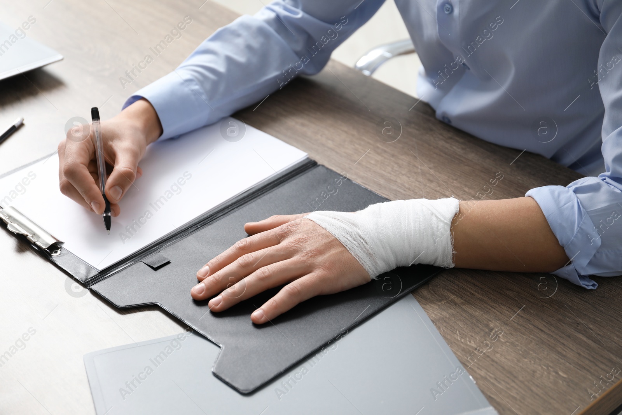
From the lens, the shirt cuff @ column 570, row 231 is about 72.3 cm away.
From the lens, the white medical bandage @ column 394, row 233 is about 71.8 cm away.
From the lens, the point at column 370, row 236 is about 71.9 cm away.
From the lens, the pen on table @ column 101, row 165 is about 79.5 cm away.
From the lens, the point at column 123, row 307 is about 66.9 cm away.
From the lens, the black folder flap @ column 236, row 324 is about 65.8 cm away.
